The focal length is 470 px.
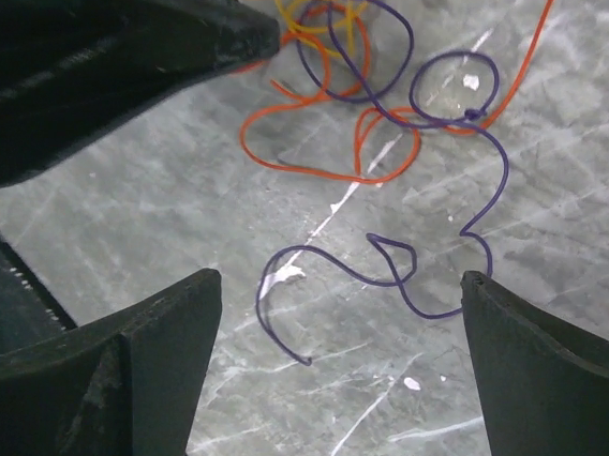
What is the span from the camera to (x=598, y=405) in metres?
0.060

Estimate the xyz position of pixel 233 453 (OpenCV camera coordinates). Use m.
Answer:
(-0.039, 0.126, 0.267)

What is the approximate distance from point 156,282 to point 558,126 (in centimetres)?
22.3

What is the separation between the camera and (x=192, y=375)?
128 mm

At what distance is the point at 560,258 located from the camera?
187 millimetres

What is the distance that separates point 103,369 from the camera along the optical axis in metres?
0.085

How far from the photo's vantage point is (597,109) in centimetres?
17.5

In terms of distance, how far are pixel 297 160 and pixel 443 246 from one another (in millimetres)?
83

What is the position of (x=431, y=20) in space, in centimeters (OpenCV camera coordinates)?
(5.6, -9.2, 19.9)

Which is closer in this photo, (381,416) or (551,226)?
(551,226)

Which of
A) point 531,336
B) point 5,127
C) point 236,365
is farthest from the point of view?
point 236,365

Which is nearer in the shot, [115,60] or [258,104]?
[115,60]

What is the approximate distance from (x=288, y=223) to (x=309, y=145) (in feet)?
0.133

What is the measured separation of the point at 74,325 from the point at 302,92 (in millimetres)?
207

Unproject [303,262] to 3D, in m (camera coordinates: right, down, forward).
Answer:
(0.000, 0.017, 0.236)

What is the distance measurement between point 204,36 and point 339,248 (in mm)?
136

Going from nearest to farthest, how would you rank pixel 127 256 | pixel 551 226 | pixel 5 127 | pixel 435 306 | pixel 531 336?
pixel 531 336
pixel 5 127
pixel 551 226
pixel 435 306
pixel 127 256

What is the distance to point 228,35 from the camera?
111mm

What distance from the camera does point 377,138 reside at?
0.214 metres

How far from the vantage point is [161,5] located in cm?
9.9

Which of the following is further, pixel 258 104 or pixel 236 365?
pixel 236 365

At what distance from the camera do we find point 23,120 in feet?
0.355

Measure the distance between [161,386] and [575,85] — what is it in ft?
0.605
